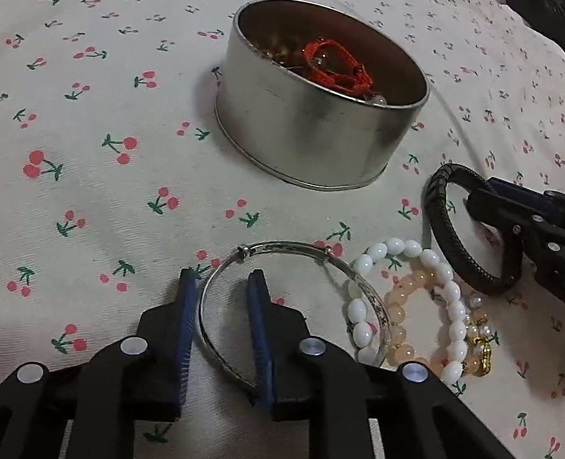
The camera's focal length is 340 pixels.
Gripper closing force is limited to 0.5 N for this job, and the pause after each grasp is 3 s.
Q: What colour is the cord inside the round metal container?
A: The cord is red.
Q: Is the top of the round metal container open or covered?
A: Open
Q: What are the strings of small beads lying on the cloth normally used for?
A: Wearing as jewellery
Q: What's the length of the vector from the spot at pixel (317, 187) to the spot at pixel (237, 413) in meters? Digits only.
A: 0.098
Q: How much distance lies between the gold charm @ (476, 356) and the round metal tin @ (307, 145), point to point in meters? Digits only.
A: 0.118
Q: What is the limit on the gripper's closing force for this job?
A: The closing force is limited to 0.5 N.
